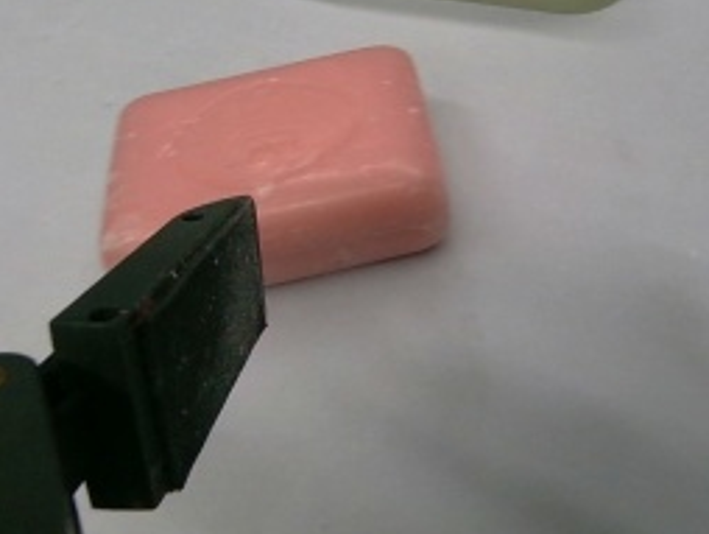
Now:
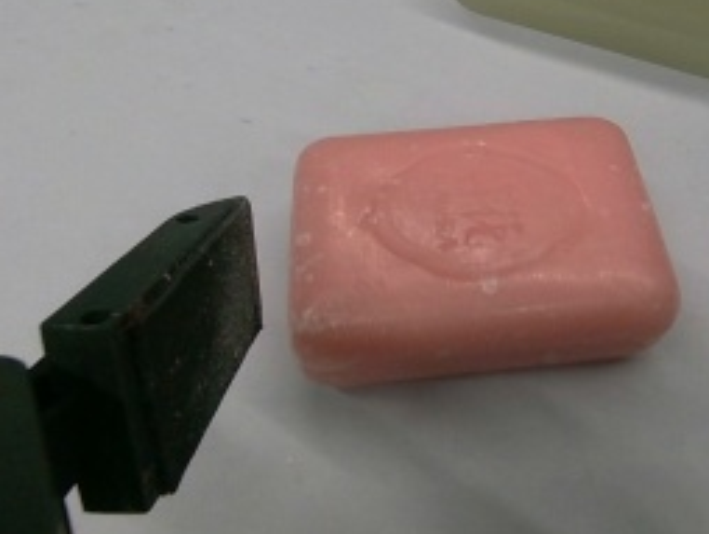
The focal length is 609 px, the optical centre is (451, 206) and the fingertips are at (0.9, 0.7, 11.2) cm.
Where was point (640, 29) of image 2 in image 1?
out of view
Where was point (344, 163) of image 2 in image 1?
[154, 113]
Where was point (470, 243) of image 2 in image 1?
[253, 160]
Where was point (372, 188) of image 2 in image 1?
[175, 128]
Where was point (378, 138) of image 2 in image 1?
[187, 88]
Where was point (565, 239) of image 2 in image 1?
[335, 144]
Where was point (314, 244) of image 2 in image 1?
[120, 179]
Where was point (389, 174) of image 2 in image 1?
[191, 115]
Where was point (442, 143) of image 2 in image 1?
[240, 85]
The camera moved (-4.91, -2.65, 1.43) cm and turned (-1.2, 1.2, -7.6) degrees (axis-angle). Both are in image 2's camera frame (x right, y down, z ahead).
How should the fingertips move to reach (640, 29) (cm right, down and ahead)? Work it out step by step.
Same point in image 1: out of view, so can't triangulate
Depth by eye ≈ 18.4 cm
Right of the camera = (x - centre x) · depth / focal length = (640 - 451) · 18.4 / 609 = 5.7 cm
Down from the camera = (y - centre y) · depth / focal length = (29 - 206) · 18.4 / 609 = -5.3 cm
From the fingertips = (right, down, depth) - fingertips = (5.7, -5.3, 18.4) - (0.9, 0.7, 11.2) = (4.8, -6.0, 7.2) cm
Would the fingertips close on that exact spot? no
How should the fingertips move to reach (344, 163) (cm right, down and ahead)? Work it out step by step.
Same point in image 1: (154, 113)
Lens distortion: small
With the camera's turn undone = (154, 113) rotated by (1.2, -1.2, 7.6) degrees = (153, 59)
Parallax in x = 153 - 344 = -191 px
Pixels from centre = 153 - 451 = -298 px
Depth = (focal length · move right - pixels from centre · move ahead) / parallax = (609 · (-4.91) - (-298) · 1.43) / (-191) = (-2990.19 - (-426.14)) / (-191) = -2564.05 / (-191) = 13.4 cm
Right of the camera = (x - centre x) · depth / focal length = (344 - 451) · 13.4 / 609 = -2.4 cm
Down from the camera = (y - centre y) · depth / focal length = (163 - 206) · 13.4 / 609 = -0.9 cm
From the fingertips = (right, down, depth) - fingertips = (-2.4, -0.9, 13.4) - (0.9, 0.7, 11.2) = (-3.3, -1.6, 2.2) cm
Would the fingertips close on that exact spot? no
